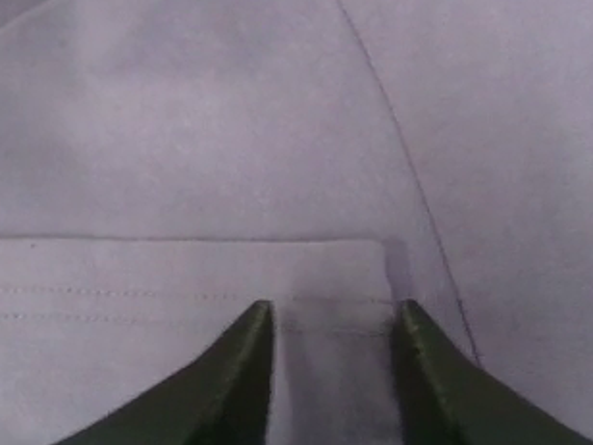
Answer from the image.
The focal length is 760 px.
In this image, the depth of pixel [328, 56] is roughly 174 millimetres.
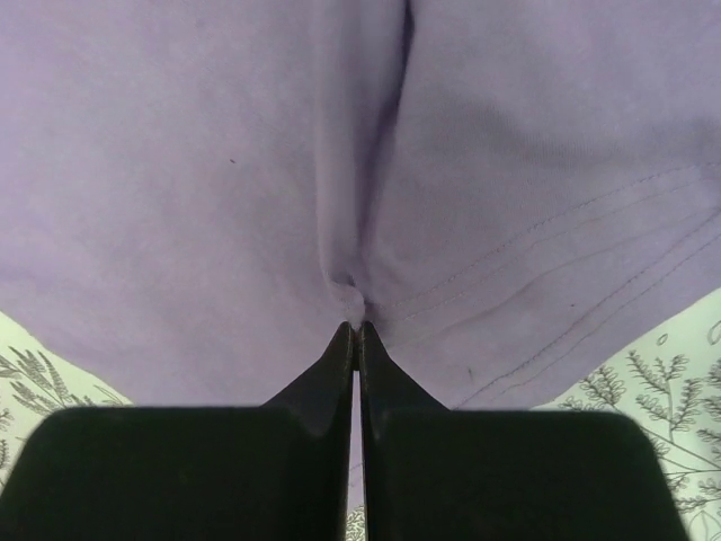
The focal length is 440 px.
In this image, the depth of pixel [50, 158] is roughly 154 millimetres.
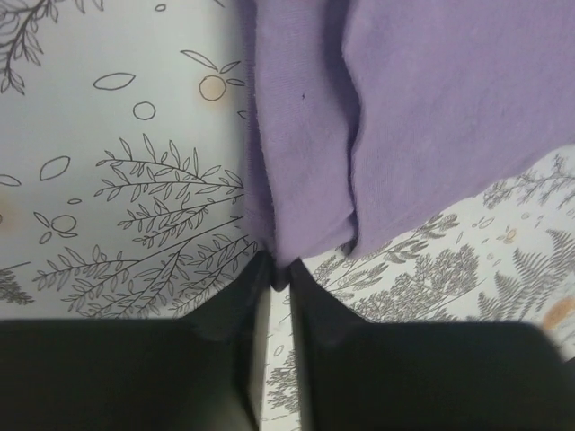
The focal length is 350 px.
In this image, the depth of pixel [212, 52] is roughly 108 millimetres.
